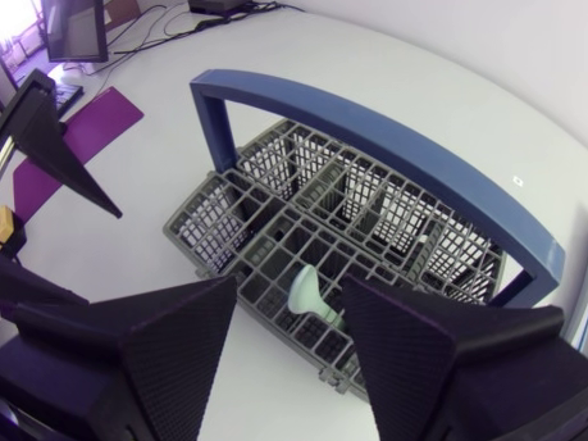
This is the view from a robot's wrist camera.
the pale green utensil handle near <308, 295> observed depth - 0.14 m
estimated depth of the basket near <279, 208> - 0.20 m
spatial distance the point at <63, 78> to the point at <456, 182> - 1.18 m
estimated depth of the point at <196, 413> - 0.07 m
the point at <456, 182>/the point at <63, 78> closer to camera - The point at <456, 182>
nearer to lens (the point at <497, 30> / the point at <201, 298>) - The point at <201, 298>
